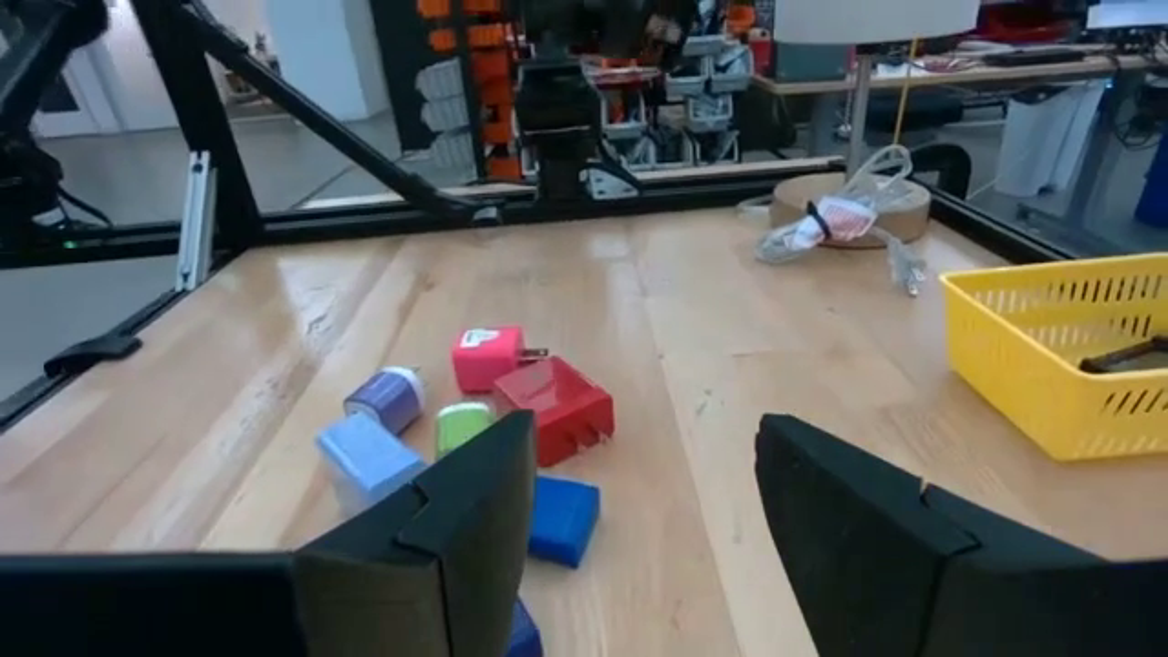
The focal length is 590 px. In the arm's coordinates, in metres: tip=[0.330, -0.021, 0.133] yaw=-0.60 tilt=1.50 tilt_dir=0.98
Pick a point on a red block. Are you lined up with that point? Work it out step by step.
Red block: pixel (557, 406)
Going straight down, the gripper lands: below the picture
Error right in the picture: about -0.035 m
Error up in the picture: about 0.171 m
Picture right, in the arm's axes = (cos(yaw), sin(yaw)) = (cos(-0.60), sin(-0.60)) = (0.825, -0.565)
Picture up, in the arm's axes = (-sin(yaw), cos(yaw)) = (0.565, 0.825)
Move = error right * picture right + error up * picture up = -0.035 * (0.825, -0.565) + 0.171 * (0.565, 0.825) = (0.068, 0.161) m
Goal = tip + move = (0.330, -0.021) + (0.068, 0.161) = (0.398, 0.140) m
Distance to move = sqrt(0.068^2 + 0.161^2) = 0.175 m
Lined up (within 0.02 m)? 0.175 >= 0.02, so no
